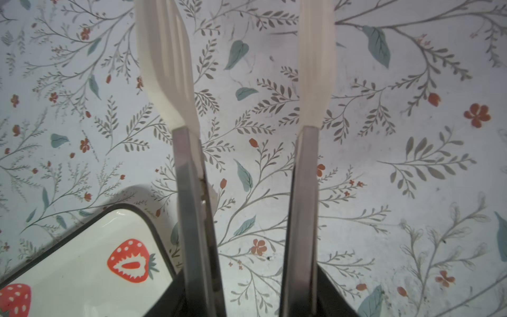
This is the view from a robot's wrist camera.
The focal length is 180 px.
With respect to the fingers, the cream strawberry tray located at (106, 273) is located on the left.
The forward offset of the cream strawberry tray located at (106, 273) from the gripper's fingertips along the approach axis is 2.7 in.
